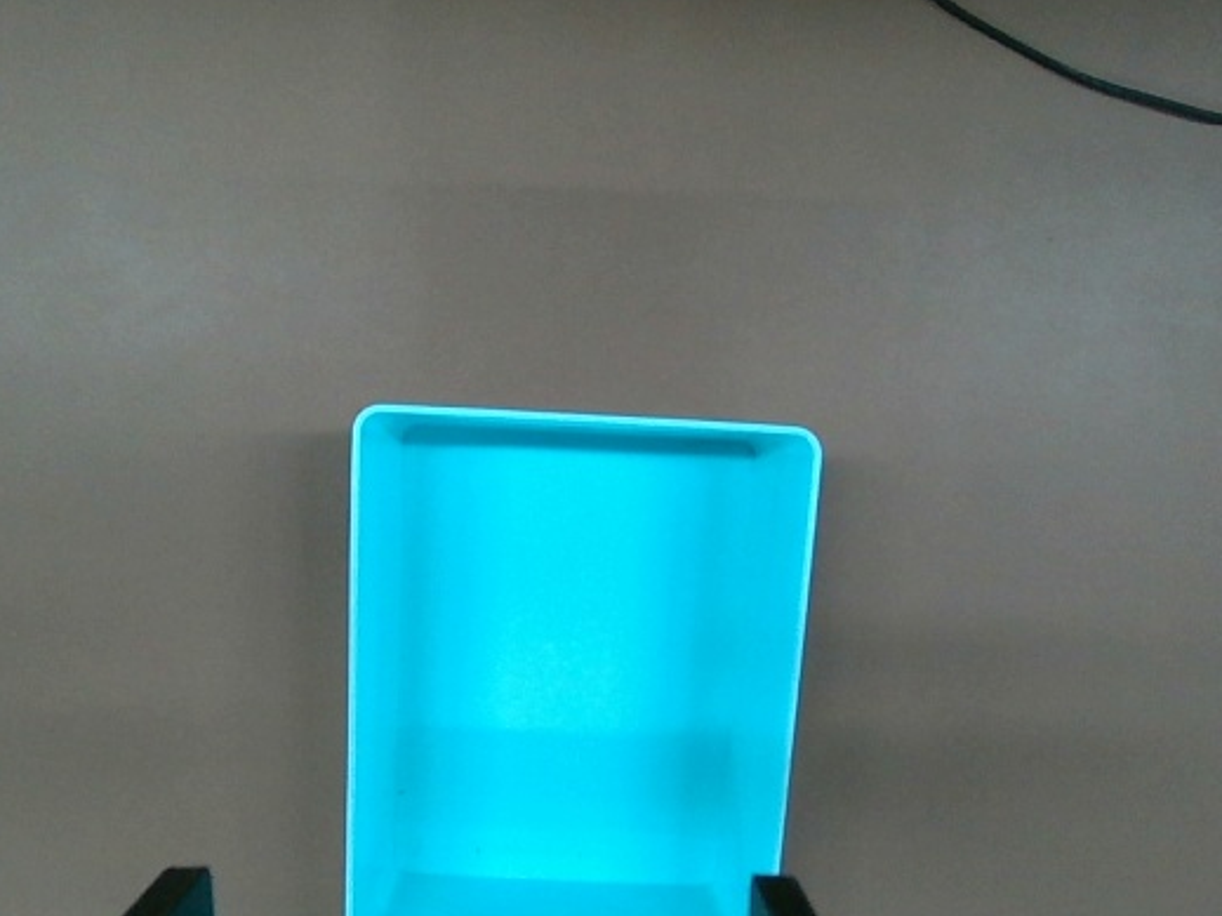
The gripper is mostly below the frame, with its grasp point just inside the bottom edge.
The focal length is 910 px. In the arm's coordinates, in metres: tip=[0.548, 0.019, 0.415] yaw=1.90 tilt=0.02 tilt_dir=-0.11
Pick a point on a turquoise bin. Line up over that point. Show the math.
Turquoise bin: at (578, 587)
Where the gripper would land: (531, 577)
Error right in the image ≈ 0.027 m
Error up in the image ≈ -0.006 m
Image right, in the arm's axes = (cos(yaw), sin(yaw)) = (cos(1.90), sin(1.90)) = (-0.323, 0.946)
Image up, in the arm's axes = (-sin(yaw), cos(yaw)) = (-0.946, -0.323)
Move = error right · image right + error up · image up = 0.027 · (-0.323, 0.946) + (-0.006) · (-0.946, -0.323) = (-0.003, 0.027) m
Target = tip + move = (0.548, 0.019) + (-0.003, 0.027) = (0.545, 0.046) m
Length of the move = √((-0.003)² + 0.027²) = 0.027 m
Lined up already (within 0.02 m)? 0.027 ≥ 0.02, so no
